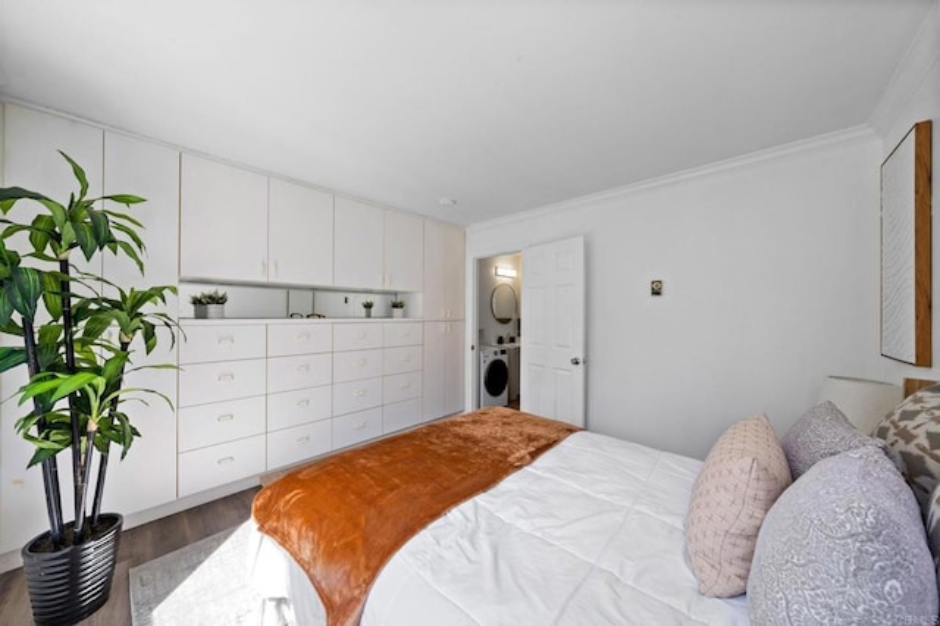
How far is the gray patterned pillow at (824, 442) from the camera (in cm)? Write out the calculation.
Edges: (790, 473), (880, 441)
Actual size ≈ 29.9 cm
Size in pixels = sqrt((880 - 790)^2 + (473 - 441)^2) = 96 px
Focal length ≈ 350 px
Depth = focal length * actual size / size in pixels = 350 * 29.9 / 96 = 109.0 cm
